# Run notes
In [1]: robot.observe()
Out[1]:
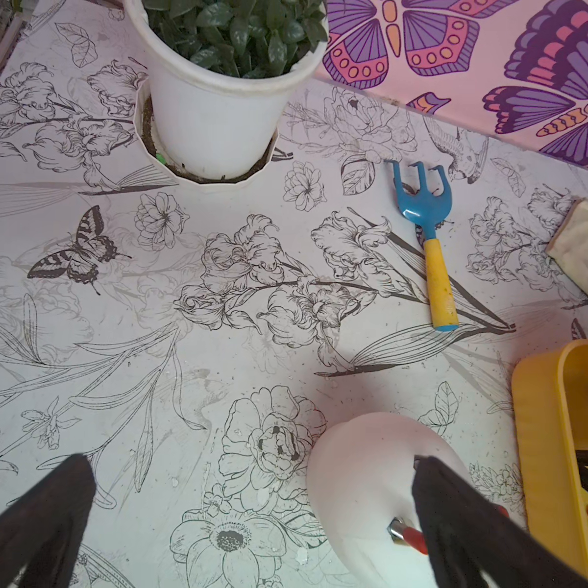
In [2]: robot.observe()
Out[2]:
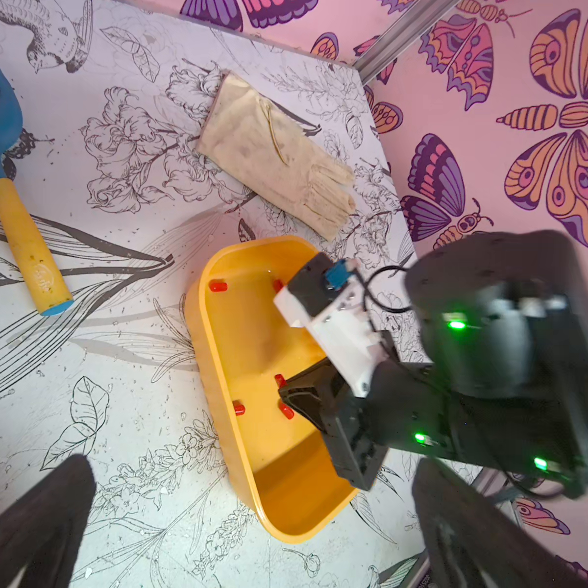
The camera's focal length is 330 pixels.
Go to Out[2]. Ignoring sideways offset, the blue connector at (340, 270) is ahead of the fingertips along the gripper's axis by 14.2 cm.
